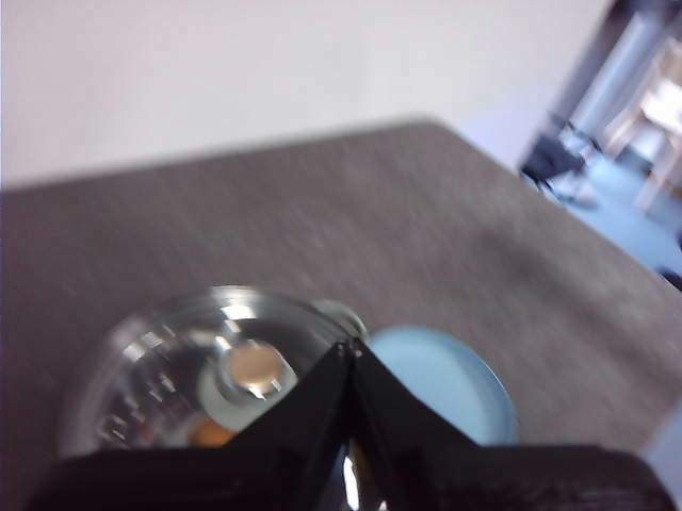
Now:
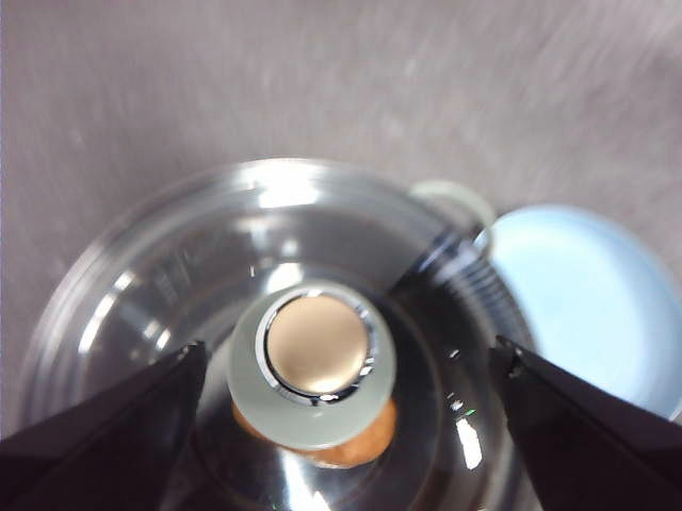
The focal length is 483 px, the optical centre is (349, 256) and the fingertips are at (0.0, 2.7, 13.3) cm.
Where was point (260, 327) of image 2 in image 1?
[224, 361]
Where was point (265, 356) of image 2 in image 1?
[227, 372]
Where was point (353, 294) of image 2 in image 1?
[275, 348]
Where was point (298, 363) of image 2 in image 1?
[244, 375]
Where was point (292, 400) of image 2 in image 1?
[239, 398]
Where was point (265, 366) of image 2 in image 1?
[227, 377]
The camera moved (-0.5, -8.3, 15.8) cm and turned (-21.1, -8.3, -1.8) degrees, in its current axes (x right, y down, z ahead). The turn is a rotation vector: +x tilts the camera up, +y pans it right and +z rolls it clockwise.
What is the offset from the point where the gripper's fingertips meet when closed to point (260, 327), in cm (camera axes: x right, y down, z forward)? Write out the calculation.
Same point in image 1: (224, 361)
Lens distortion: small
Without the rotation = (224, 361) rotated by (21.1, 8.3, 1.8) degrees = (298, 177)
Disparity in y = 177 - 327 = -150 px
Pixels from centre = 177 - 256 = -79 px
Depth = (focal length × move down - pixels from centre × move ahead) / disparity = (483 × (-8.3) - (-79) × 15.8) / (-150) = (-4008.9 - (-1248.2)) / (-150) = -2760.7 / (-150) = 18.4 cm
Right of the camera = (x - centre x) × depth / focal length = (260 - 349) × 18.4 / 483 = -3.4 cm
Down from the camera = (y - centre y) × depth / focal length = (327 - 256) × 18.4 / 483 = 2.7 cm
From the fingertips = (right, down, depth) - fingertips = (-3.4, 2.7, 18.4) - (0.0, 2.7, 13.3) = (-3.4, 0.0, 5.1) cm
Between the fingers? no
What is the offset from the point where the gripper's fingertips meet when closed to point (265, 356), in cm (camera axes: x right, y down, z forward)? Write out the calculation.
Same point in image 1: (227, 372)
Lens distortion: small
Without the rotation = (227, 372) rotated by (21.1, 8.3, 1.8) degrees = (301, 188)
Disparity in y = 188 - 356 = -168 px
Pixels from centre = 188 - 256 = -68 px
Depth = (focal length × move down - pixels from centre × move ahead) / disparity = (483 × (-8.3) - (-68) × 15.8) / (-168) = (-4008.9 - (-1074.4)) / (-168) = -2934.5 / (-168) = 17.5 cm
Right of the camera = (x - centre x) × depth / focal length = (265 - 349) × 17.5 / 483 = -3.0 cm
Down from the camera = (y - centre y) × depth / focal length = (356 - 256) × 17.5 / 483 = 3.6 cm
From the fingertips = (right, down, depth) - fingertips = (-3.0, 3.6, 17.5) - (0.0, 2.7, 13.3) = (-3.0, 0.9, 4.2) cm
Between the fingers? no
